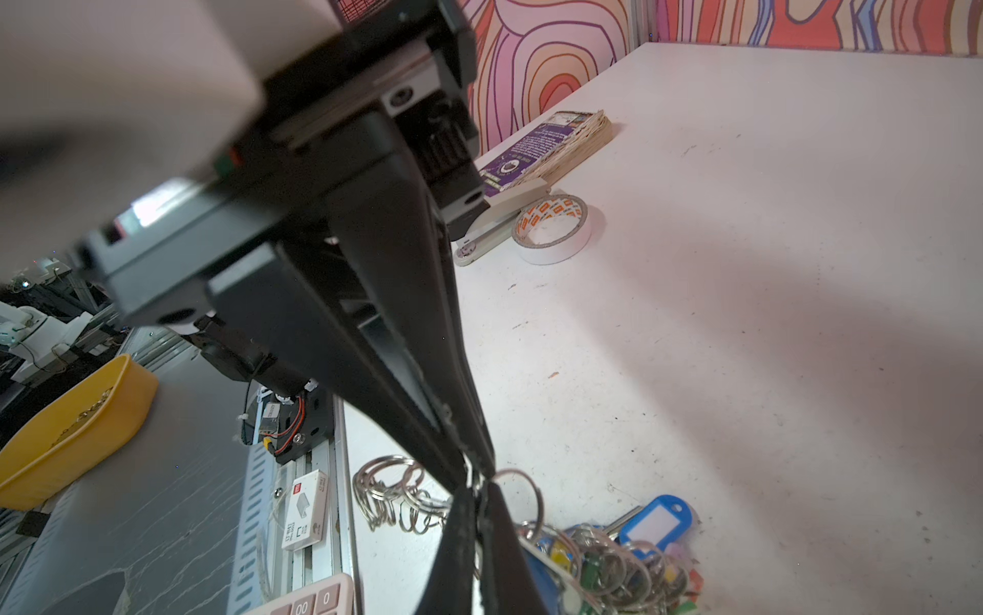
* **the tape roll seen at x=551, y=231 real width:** 8.6 cm.
